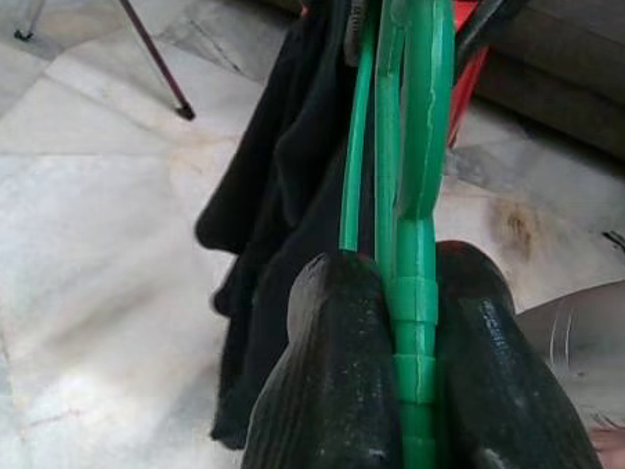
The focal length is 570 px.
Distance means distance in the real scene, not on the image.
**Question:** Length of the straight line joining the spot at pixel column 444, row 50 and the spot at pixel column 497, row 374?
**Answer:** 1.5 in

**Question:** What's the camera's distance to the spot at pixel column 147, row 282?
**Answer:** 37.1 in

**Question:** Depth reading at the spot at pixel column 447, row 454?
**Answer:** 2.4 in

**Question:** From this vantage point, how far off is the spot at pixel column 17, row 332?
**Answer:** 34.4 in

